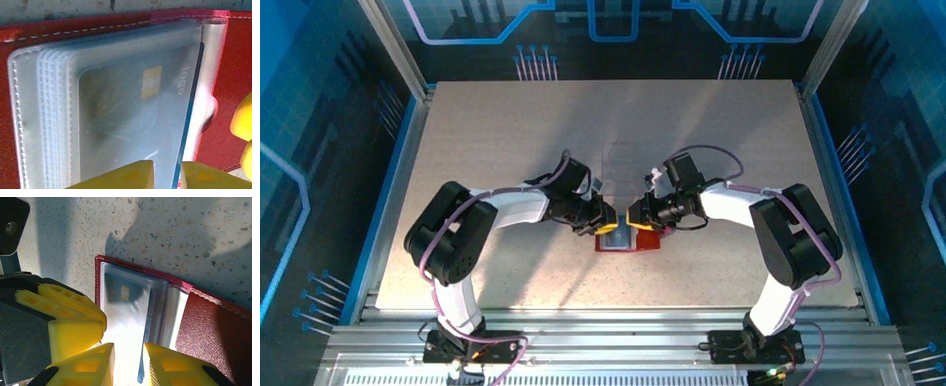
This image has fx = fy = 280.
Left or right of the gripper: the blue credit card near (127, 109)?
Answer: Left.
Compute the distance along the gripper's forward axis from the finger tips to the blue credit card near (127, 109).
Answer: 1.0 cm.
